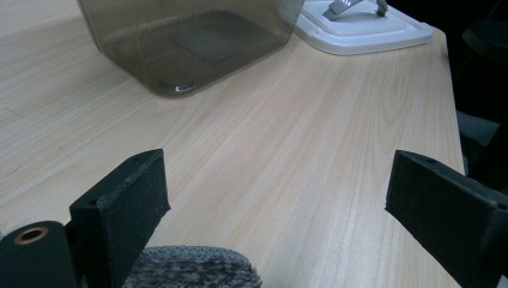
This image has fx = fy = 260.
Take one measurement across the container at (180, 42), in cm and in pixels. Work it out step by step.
Actual span: about 18.4 cm
Edge pixels: (98, 48), (278, 48)
Span in the image = 278 - 98 = 180 px
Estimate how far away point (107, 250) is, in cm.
6.1
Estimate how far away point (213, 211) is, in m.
0.162
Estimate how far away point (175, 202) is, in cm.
16.2
